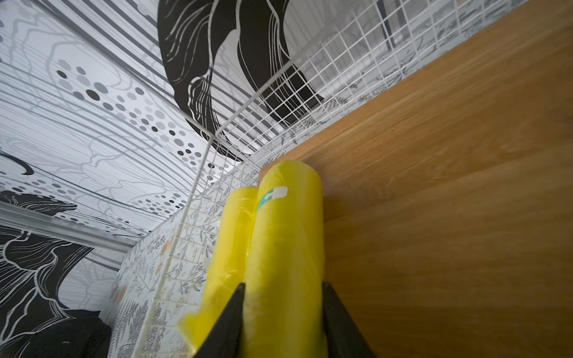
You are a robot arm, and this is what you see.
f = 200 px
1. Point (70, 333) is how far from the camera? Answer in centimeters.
36.2
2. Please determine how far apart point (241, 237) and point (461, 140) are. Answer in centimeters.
14.7
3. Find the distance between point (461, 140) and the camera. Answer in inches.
4.5
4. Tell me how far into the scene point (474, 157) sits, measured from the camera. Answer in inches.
4.2
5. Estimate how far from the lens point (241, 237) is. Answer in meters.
0.142
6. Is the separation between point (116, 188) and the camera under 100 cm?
Yes
